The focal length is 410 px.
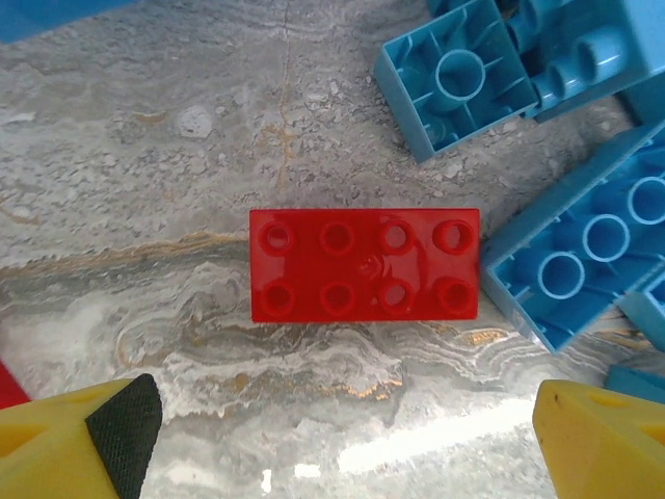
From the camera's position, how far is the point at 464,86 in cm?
11.2

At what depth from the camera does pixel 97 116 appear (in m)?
0.12

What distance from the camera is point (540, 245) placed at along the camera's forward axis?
4.60 inches

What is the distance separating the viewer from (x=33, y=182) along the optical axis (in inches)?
4.97

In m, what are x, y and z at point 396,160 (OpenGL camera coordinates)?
(0.019, 0.028, -0.129)

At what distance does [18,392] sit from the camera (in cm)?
13.0

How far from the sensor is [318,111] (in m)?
0.13

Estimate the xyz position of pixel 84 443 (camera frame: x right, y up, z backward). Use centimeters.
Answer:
(-4.3, -3.3, -6.9)

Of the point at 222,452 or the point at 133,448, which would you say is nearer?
the point at 133,448

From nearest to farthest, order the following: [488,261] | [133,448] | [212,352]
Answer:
[133,448]
[488,261]
[212,352]

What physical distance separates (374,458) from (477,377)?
0.04 meters

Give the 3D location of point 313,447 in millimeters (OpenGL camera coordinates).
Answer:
(-8, -66, -135)

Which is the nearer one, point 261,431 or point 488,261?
point 488,261

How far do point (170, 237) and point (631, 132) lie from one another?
0.464 ft

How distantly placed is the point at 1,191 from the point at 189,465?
0.11 m

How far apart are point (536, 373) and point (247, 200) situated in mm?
111

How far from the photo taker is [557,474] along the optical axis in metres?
0.08

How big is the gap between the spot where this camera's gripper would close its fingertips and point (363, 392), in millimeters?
44

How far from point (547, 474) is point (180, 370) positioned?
12.9cm

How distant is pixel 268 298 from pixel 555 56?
0.09 meters

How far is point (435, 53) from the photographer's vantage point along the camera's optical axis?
110mm

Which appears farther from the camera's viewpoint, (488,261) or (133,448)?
(488,261)

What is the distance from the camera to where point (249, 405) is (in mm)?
133

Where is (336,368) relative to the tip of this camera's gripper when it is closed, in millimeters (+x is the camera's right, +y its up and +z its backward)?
(-2, -4, -41)

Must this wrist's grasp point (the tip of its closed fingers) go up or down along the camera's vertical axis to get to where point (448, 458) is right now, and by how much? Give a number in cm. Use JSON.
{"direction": "down", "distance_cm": 3.6}

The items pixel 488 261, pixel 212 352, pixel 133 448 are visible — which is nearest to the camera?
pixel 133 448

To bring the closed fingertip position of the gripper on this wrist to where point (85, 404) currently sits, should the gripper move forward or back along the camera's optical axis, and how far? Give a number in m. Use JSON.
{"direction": "back", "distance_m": 0.017}
